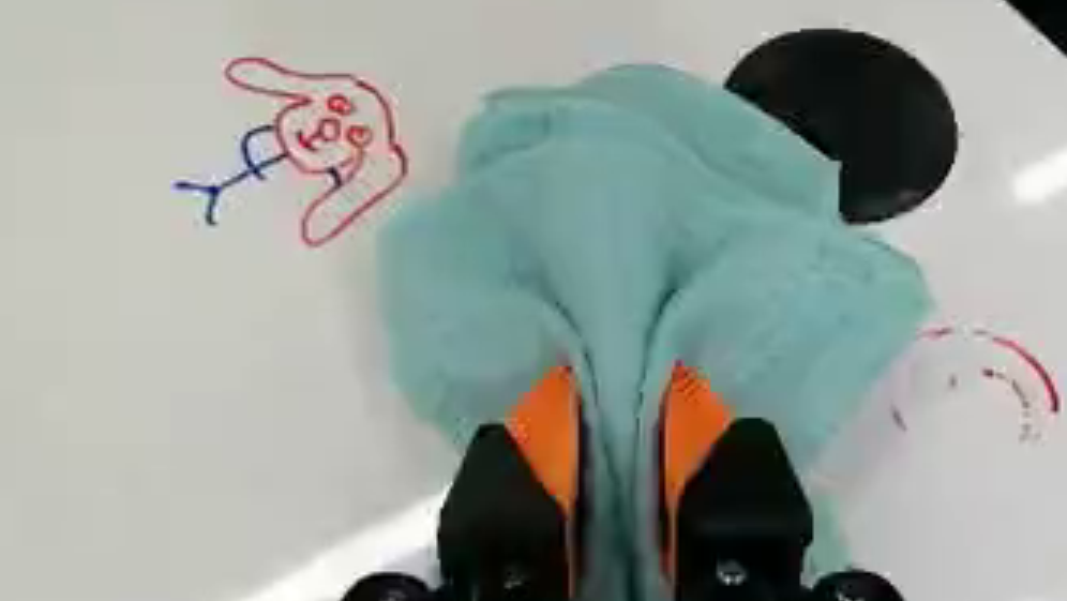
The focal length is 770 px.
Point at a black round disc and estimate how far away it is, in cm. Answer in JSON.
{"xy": [856, 94], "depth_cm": 29.7}
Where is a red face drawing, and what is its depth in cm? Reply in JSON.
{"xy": [335, 126], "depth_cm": 30.1}
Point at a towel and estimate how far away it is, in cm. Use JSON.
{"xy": [634, 223], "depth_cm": 19.9}
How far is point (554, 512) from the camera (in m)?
0.130
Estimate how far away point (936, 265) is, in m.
0.266
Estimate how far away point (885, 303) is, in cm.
21.0
